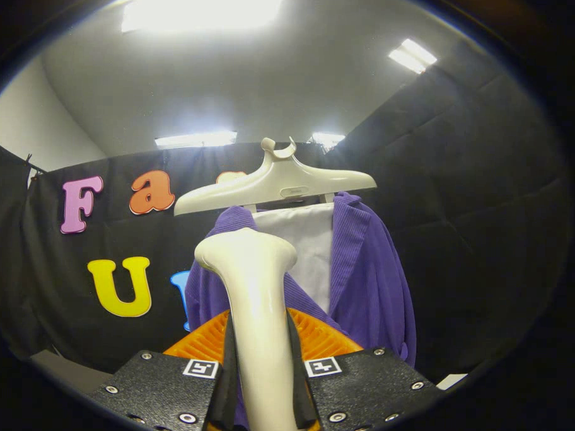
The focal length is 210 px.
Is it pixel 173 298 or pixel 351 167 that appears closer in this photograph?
pixel 173 298

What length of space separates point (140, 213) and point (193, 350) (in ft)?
2.97

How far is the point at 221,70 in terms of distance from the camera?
153.2cm

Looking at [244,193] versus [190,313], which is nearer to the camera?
[190,313]

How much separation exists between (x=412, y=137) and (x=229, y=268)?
2.811 ft

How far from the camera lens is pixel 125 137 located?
1.97m

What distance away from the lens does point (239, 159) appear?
1.04 m

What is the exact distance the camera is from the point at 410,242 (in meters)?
0.70

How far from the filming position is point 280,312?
0.12 m

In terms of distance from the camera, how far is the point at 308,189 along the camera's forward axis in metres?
0.36

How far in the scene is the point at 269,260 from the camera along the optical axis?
156 millimetres

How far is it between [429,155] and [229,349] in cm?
82.8

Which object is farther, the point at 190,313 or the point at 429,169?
the point at 429,169

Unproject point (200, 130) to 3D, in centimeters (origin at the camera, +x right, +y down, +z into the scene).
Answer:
(-122.2, -144.4, 257.0)

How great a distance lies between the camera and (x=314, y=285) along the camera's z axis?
0.29 m

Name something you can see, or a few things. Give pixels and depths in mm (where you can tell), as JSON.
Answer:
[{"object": "white panel", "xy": [307, 249], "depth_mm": 310}, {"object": "pale ledge", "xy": [69, 366]}, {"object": "purple garment", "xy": [364, 281], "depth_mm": 297}, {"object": "garment steamer", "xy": [254, 300], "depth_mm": 121}, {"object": "cream hanger", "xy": [279, 184]}]

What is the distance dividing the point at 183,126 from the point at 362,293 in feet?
9.79

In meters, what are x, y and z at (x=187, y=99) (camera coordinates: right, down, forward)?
(-1.096, -1.567, 1.833)
